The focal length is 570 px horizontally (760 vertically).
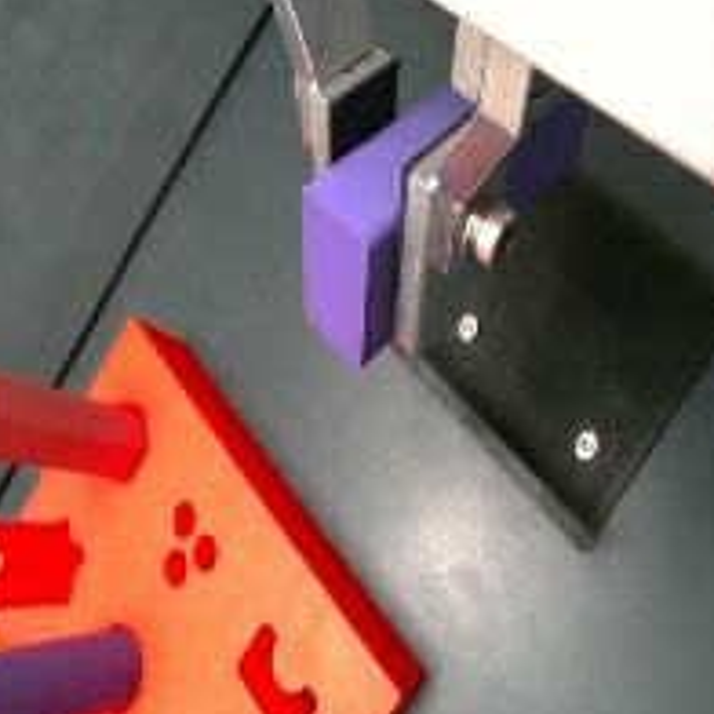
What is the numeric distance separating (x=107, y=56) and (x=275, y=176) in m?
0.127

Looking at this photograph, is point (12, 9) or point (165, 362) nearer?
point (165, 362)

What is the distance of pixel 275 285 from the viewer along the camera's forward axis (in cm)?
37.2

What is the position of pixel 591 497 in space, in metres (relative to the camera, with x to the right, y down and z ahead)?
(0.114, 0.051, 0.276)

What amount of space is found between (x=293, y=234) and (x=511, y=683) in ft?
0.776

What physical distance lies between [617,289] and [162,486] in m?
0.253

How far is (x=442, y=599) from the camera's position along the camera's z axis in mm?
300

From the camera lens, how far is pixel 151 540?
315mm

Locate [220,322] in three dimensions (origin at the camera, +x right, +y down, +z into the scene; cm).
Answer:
(-9.2, -1.7, 38.4)

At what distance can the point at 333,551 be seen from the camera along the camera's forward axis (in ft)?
1.048

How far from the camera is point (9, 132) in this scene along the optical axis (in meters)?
0.377

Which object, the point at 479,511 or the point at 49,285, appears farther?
the point at 49,285

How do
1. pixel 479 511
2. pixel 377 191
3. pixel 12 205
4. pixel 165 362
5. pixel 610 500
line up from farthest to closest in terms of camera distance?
pixel 12 205, pixel 165 362, pixel 479 511, pixel 610 500, pixel 377 191

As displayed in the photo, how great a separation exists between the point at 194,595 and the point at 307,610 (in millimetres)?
67

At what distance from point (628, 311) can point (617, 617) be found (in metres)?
0.111

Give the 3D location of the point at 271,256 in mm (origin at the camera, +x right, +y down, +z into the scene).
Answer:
(-56, -49, 377)

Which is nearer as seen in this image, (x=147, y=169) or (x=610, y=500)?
(x=610, y=500)

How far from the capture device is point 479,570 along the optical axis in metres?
0.296

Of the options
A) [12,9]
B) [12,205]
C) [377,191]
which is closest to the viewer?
[377,191]

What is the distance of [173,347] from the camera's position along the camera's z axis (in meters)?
0.364

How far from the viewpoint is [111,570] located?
322 millimetres

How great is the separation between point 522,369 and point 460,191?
0.648 feet

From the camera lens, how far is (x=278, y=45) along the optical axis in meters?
0.403
